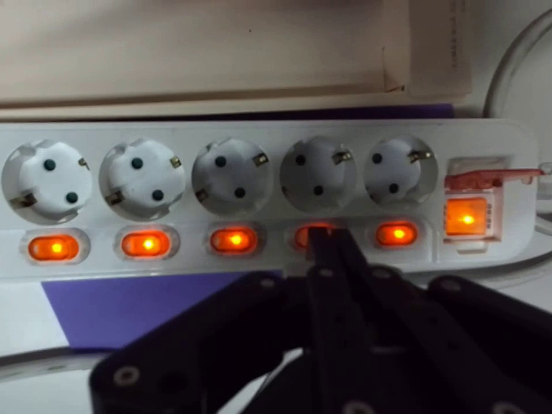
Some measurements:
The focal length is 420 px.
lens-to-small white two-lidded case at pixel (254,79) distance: Not in the image
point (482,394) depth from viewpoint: 75 millimetres
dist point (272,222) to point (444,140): 95 millimetres
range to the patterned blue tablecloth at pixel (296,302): No patterned blue tablecloth in this image
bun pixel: Not in view
